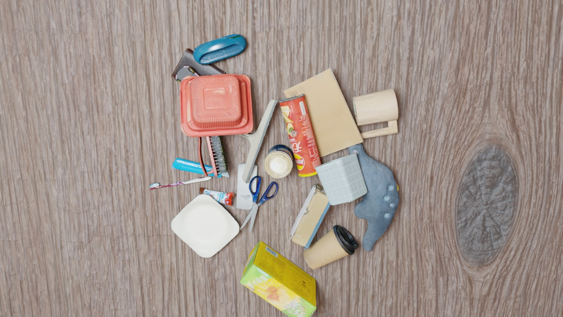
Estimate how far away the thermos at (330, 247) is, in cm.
114.6
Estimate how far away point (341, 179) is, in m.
1.012
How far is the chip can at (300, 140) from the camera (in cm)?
108.3
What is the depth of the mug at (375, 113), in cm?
107.0
